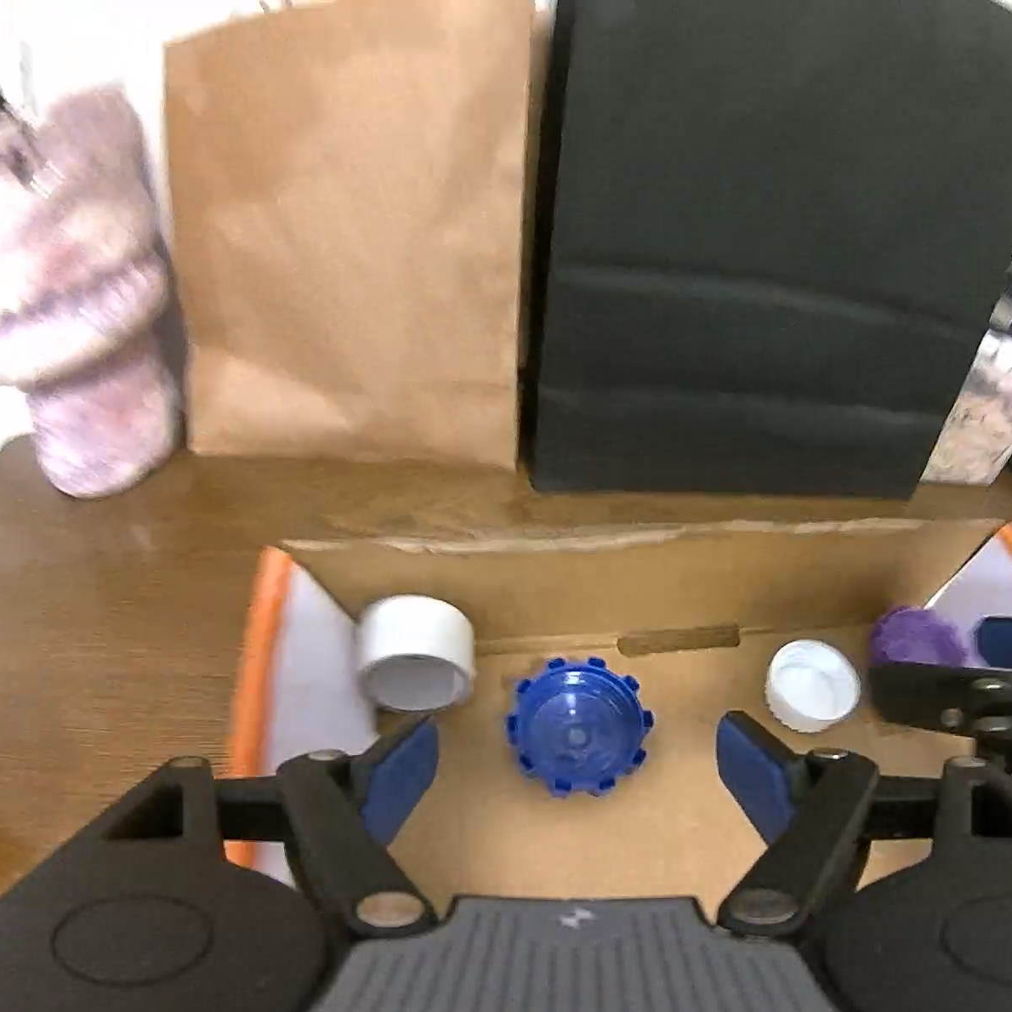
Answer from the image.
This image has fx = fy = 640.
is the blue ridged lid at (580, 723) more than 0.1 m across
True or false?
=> false
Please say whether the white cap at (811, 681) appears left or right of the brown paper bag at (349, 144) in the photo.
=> right
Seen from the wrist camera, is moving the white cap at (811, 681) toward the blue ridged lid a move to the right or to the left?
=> left
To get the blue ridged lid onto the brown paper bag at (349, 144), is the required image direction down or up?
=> up
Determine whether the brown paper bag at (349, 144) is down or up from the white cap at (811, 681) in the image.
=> up
